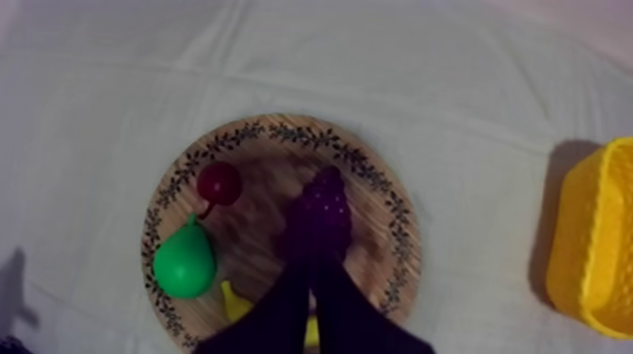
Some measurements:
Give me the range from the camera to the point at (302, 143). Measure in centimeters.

38.9 cm, roughly.

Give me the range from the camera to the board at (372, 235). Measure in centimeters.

37.5 cm, roughly.

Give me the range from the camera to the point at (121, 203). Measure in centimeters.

38.5 cm, roughly.

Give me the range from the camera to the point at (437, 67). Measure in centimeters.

41.2 cm, roughly.

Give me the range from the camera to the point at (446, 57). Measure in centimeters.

41.4 cm, roughly.

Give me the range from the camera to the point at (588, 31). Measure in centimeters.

40.1 cm, roughly.

